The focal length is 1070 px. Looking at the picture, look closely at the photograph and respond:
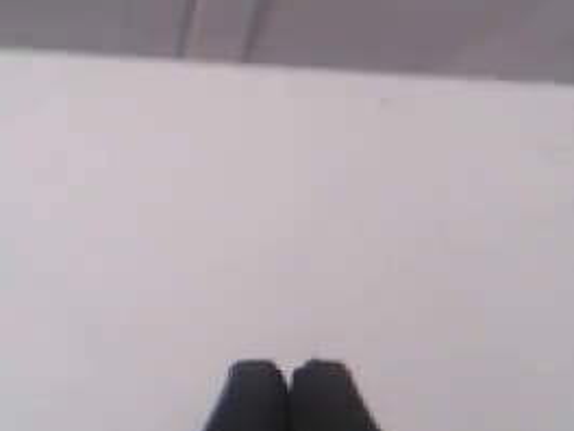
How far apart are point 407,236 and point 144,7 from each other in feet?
1.974

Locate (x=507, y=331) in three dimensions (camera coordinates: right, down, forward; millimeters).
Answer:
(82, 43, 403)

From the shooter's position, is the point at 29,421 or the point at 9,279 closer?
the point at 29,421

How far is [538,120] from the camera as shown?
48.0 centimetres

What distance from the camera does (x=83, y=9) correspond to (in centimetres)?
95.0

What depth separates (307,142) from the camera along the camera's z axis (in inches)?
17.40

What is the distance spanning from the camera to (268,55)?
3.370 feet

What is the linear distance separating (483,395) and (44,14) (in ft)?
2.211

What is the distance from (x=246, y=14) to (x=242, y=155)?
581mm

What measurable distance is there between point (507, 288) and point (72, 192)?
0.170 meters

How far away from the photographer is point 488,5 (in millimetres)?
1020

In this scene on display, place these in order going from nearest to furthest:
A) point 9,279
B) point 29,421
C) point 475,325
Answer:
point 29,421
point 9,279
point 475,325

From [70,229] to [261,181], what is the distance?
0.259ft

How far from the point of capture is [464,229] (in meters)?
0.430

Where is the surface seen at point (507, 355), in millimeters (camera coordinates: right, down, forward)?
(81, 51, 397)

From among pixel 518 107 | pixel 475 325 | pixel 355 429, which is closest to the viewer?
pixel 355 429

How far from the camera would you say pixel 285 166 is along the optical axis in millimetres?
432

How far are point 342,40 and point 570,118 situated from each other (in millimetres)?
562

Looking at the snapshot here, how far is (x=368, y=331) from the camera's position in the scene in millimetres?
390

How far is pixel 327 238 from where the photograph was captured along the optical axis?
0.412 m

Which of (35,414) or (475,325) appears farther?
(475,325)

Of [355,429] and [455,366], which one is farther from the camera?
[455,366]

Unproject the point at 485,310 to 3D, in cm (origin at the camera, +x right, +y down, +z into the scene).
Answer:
(7.5, 3.5, 40.7)
